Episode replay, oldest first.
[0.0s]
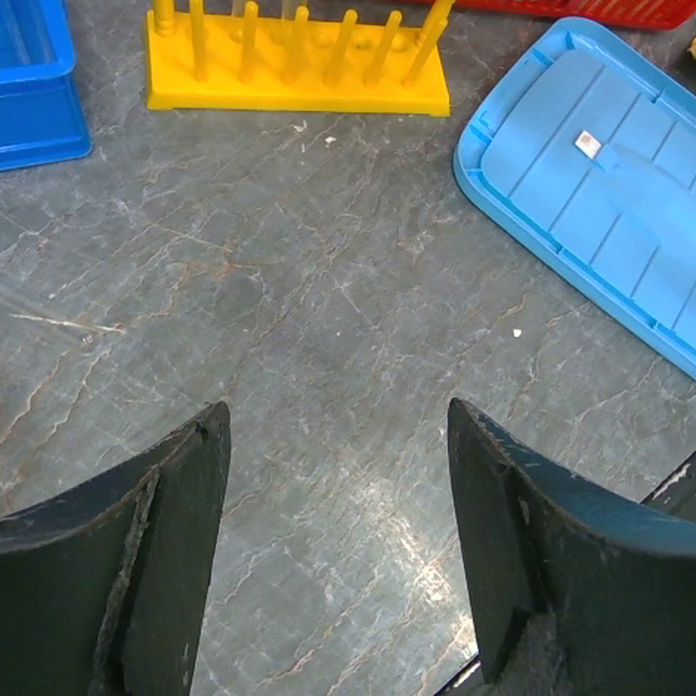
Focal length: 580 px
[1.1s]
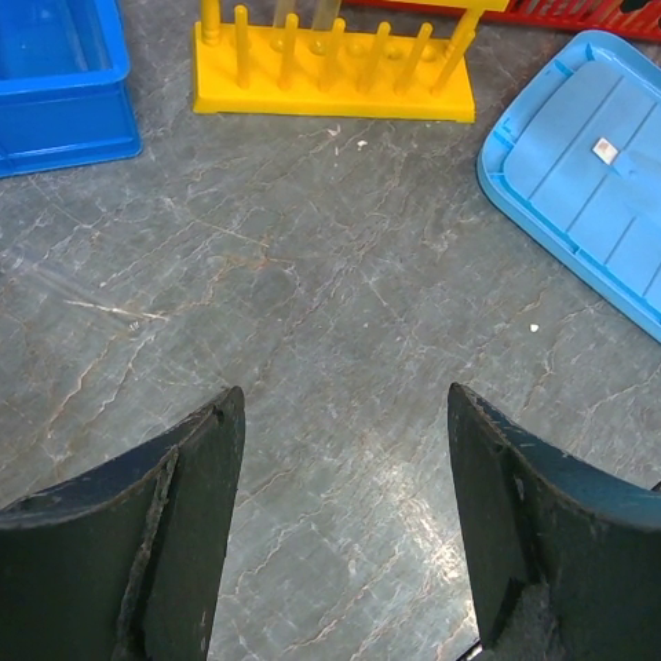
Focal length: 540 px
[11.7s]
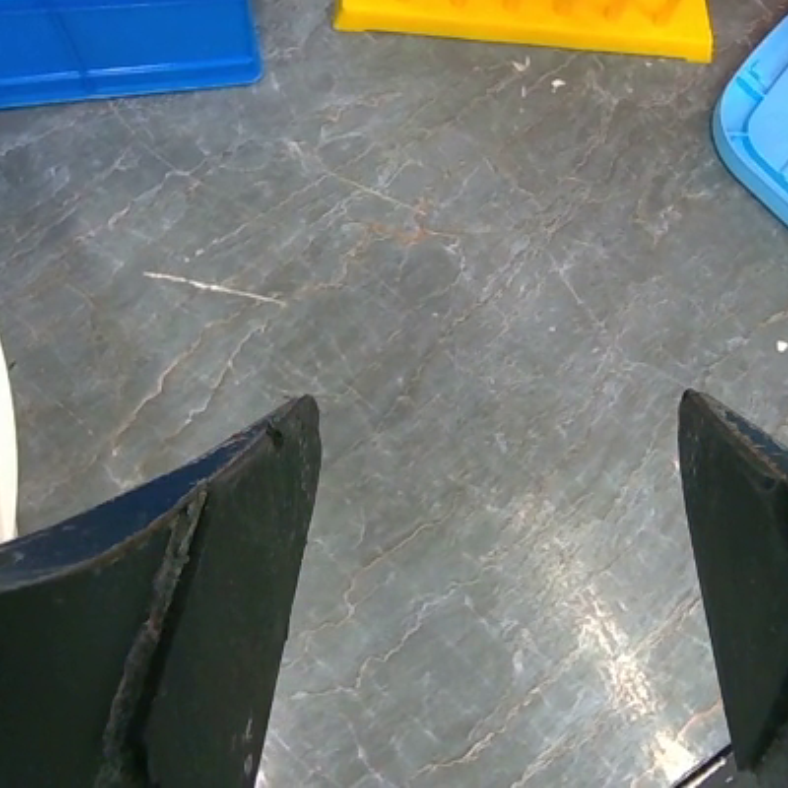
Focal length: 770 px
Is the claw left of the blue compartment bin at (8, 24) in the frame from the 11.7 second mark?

no

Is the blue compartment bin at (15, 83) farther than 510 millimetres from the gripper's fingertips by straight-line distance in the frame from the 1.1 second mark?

no

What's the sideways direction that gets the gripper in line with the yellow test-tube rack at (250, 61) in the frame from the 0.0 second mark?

left

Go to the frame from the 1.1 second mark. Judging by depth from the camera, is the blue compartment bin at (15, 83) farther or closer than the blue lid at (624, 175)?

closer

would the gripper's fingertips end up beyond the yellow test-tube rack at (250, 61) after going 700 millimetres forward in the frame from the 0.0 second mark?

yes

